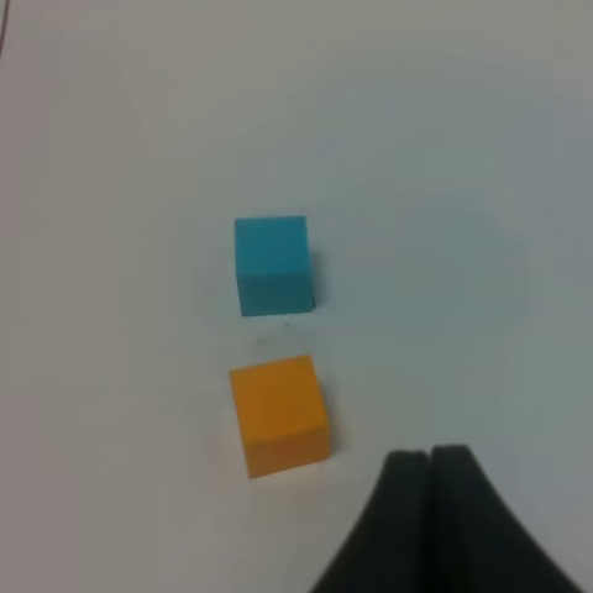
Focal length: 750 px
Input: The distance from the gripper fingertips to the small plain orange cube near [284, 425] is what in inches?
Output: Around 9.4 in.
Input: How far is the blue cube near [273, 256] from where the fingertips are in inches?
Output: Around 12.2 in.
